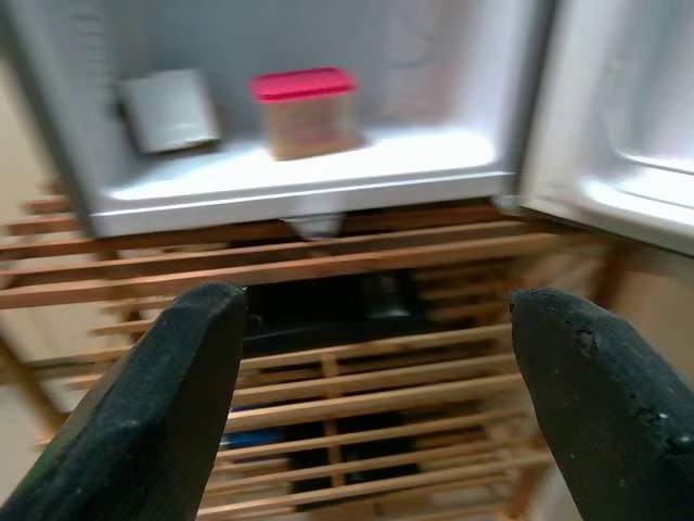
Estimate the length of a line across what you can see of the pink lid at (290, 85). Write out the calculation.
Physical size ≈ 9.9 cm
Edges: (252, 90), (352, 78)
Size in the image = sqrt((352 - 252)^2 + (90 - 78)^2) = 101 px
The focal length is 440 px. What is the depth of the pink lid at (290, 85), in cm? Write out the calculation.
Depth = focal length * physical size / size in the image = 440 * 9.9 / 101 = 43.1 cm
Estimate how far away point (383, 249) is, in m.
0.391
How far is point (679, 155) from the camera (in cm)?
28.3
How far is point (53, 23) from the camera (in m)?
0.340
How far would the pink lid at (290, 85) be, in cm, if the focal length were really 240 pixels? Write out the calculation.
Depth = focal length * physical size / size in the image = 240 * 9.9 / 101 = 23.5 cm
